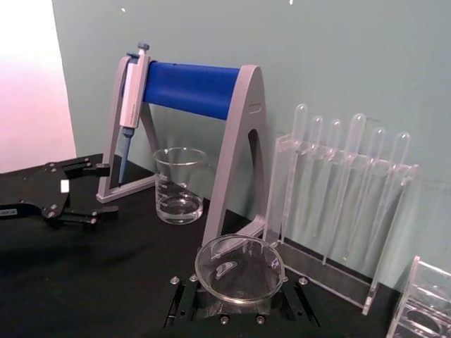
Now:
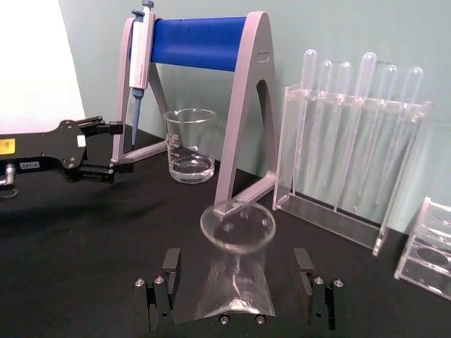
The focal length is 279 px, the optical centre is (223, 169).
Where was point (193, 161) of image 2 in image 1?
[181, 200]
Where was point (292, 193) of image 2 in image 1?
[281, 241]
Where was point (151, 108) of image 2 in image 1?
[142, 142]
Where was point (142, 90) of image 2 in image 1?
[133, 129]
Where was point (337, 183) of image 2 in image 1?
[327, 233]
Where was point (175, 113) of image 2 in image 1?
[165, 151]
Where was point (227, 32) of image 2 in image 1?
[220, 81]
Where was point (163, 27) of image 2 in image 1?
[157, 69]
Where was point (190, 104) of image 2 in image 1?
[181, 141]
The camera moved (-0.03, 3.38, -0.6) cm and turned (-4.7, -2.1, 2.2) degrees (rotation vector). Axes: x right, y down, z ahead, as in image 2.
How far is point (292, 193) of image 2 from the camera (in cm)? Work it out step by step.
Match in image 1: (281, 241)
Lens distortion: small
Corrected for the turn = (281, 241) rotated by (4.7, 2.1, -2.2) degrees = (293, 215)
Disparity in y = 215 − 193 = 22 px
Pixels from centre = 215 − 169 = 46 px
Depth = (focal length × move down − pixels from centre × move ahead) / disparity = (279 × 3.38 − 46 × (-0.6)) / 22 = (943.02 − (-27.6)) / 22 = 970.62 / 22 = 44.1 cm
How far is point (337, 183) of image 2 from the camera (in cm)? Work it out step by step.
Match in image 1: (327, 233)
Lens distortion: small
Corrected for the turn = (327, 233) rotated by (4.7, 2.1, -2.2) degrees = (339, 206)
Disparity in y = 206 − 183 = 23 px
Pixels from centre = 206 − 169 = 37 px
Depth = (focal length × move down − pixels from centre × move ahead) / disparity = (279 × 3.38 − 37 × (-0.6)) / 23 = (943.02 − (-22.2)) / 23 = 965.22 / 23 = 42.0 cm
